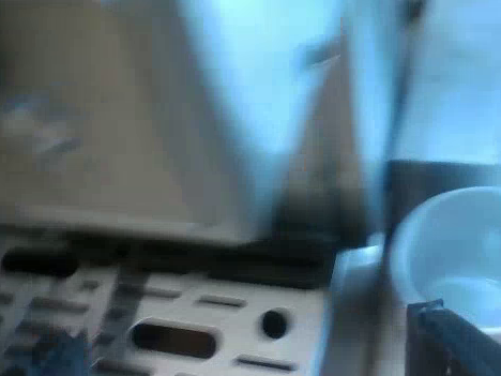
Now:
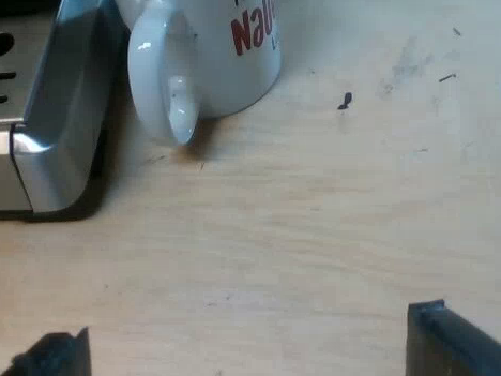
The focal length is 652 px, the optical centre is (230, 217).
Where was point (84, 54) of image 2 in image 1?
[358, 349]
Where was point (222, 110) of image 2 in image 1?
out of view
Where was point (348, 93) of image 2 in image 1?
out of view
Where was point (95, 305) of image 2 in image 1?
out of view
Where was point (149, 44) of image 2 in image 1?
out of view
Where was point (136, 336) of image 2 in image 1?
out of view
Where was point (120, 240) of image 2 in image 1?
out of view
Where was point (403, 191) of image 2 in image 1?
out of view
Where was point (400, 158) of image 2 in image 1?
out of view
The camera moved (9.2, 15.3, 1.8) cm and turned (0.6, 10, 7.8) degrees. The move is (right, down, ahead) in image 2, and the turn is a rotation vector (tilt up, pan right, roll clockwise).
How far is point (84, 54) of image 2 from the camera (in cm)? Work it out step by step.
Match in image 1: (358, 349)
Lens distortion: small
Corrected for the turn = (358, 349) rotated by (-0.6, -10, -7.8) degrees = (260, 343)
Parallax in y = 343 - 54 = 289 px
Pixels from centre = 343 - 217 = 126 px
Depth = (focal length · move down - pixels from centre · move ahead) / parallax = (652 · 15.3 - 126 · 1.8) / 289 = (9975.6 - 226.8) / 289 = 9748.8 / 289 = 33.7 cm
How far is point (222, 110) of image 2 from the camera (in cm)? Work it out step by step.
Match in image 1: out of view, so can't triangulate
Estimated depth ≈ 36.2 cm
